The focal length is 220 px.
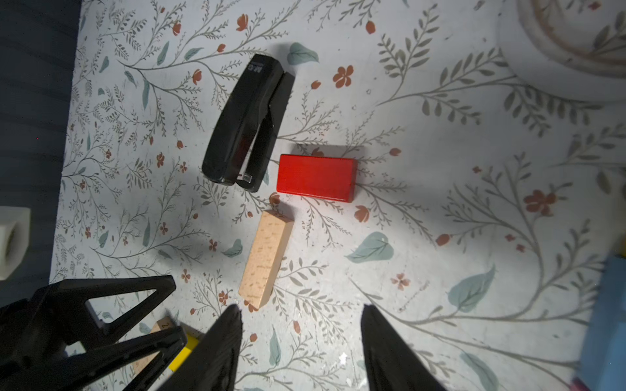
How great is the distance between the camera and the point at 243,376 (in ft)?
0.68

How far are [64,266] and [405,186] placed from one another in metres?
0.55

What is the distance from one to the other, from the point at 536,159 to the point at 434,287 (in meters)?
0.09

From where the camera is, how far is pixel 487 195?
0.432 ft

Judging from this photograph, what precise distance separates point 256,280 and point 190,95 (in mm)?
204

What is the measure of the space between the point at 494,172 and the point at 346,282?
0.12 meters

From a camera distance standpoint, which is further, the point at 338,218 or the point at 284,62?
the point at 284,62

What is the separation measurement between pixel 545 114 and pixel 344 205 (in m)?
0.12

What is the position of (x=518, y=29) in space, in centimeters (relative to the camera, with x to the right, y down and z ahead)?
(10.9, -7.6, 11.0)

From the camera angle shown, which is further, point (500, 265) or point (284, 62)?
point (284, 62)

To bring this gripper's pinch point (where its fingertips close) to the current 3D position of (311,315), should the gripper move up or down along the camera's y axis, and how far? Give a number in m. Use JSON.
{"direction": "down", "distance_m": 0.043}

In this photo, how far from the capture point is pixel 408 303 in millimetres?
148

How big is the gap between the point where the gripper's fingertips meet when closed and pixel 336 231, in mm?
83

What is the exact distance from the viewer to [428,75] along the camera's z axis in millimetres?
147

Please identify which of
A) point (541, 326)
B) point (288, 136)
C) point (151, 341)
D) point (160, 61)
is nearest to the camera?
point (541, 326)

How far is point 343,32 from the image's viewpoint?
17.3 cm

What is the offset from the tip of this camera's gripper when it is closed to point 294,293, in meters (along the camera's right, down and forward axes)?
(-0.008, 0.029, 0.090)

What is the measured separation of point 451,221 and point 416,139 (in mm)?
54

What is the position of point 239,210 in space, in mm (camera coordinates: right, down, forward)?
(-63, 17, 215)

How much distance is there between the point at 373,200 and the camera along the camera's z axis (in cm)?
16.0

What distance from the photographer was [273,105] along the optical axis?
179 mm

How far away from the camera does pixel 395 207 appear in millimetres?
154

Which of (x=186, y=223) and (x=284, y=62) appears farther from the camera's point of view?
(x=186, y=223)

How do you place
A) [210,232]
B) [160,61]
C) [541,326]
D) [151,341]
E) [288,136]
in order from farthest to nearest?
[160,61] → [210,232] → [288,136] → [151,341] → [541,326]

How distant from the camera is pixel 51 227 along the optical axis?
43.2cm

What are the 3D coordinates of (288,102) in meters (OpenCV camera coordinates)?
(-0.013, -0.073, 0.193)

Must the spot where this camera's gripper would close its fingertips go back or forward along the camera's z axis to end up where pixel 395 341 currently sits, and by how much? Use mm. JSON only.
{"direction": "back", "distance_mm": 24}
